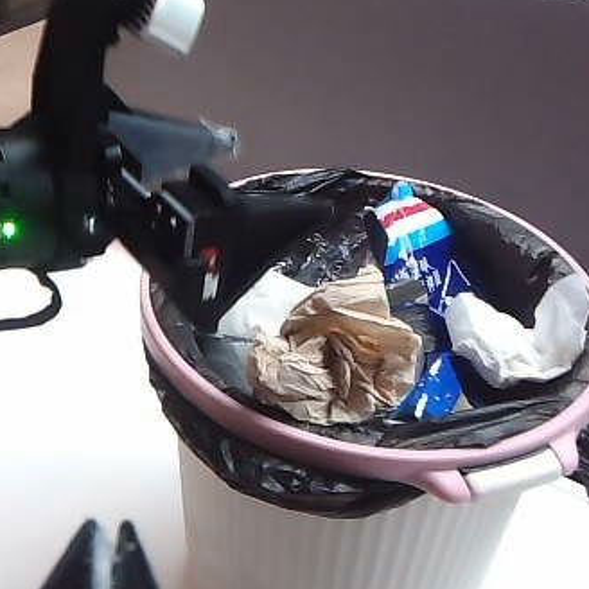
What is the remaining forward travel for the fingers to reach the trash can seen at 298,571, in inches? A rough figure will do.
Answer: Approximately 8 inches.
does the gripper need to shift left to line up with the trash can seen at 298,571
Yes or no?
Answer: No
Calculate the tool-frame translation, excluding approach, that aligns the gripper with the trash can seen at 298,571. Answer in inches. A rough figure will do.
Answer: Right by 3 inches, then down by 12 inches.
